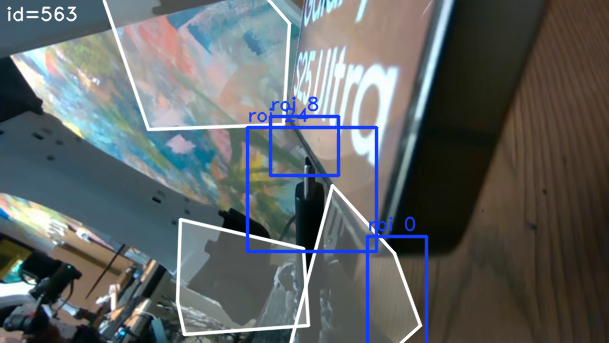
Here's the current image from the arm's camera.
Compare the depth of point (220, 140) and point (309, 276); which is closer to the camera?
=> point (309, 276)
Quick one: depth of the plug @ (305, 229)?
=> approximately 3.2 inches
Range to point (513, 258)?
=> approximately 9.2 inches
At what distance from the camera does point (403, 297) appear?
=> approximately 11.6 inches
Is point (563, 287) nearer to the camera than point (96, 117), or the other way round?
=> point (563, 287)
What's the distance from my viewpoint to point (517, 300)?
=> approximately 8.5 inches
